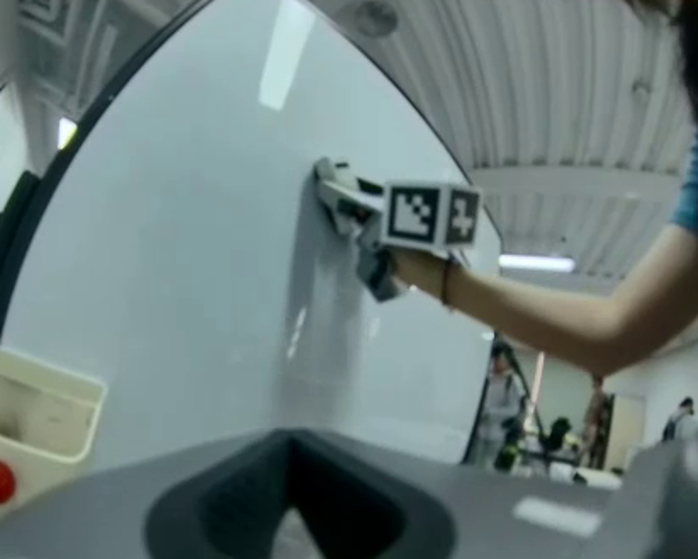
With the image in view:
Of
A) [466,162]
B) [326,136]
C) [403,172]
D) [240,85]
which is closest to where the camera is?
[240,85]

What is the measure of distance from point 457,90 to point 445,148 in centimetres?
133.0

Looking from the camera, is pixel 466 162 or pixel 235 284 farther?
pixel 466 162

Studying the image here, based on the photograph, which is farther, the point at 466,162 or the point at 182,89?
the point at 466,162

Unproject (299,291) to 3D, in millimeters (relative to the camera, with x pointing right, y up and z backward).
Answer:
(-65, -16, -338)

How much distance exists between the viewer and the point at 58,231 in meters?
0.14

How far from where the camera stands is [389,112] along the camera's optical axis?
1.772ft

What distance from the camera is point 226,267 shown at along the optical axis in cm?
26.9

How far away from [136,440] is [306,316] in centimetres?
25.9

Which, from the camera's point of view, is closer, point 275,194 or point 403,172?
point 275,194

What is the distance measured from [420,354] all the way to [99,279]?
1.870 feet

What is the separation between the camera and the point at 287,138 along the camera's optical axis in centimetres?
34.2

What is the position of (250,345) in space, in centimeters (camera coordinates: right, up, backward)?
(-11.6, -7.9, -28.3)

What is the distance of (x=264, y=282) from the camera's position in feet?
0.99

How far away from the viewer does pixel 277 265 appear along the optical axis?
317mm

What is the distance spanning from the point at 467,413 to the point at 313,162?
886mm

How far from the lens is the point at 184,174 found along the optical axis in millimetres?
239

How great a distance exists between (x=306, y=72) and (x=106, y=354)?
50.9 centimetres

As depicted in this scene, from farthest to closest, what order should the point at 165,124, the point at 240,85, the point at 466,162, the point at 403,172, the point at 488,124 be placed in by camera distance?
the point at 466,162, the point at 488,124, the point at 403,172, the point at 240,85, the point at 165,124

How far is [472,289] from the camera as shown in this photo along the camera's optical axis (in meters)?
0.29

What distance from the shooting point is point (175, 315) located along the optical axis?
225 mm

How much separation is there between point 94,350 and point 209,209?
197 mm

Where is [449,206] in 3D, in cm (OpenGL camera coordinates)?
(9.4, 6.8, -23.8)
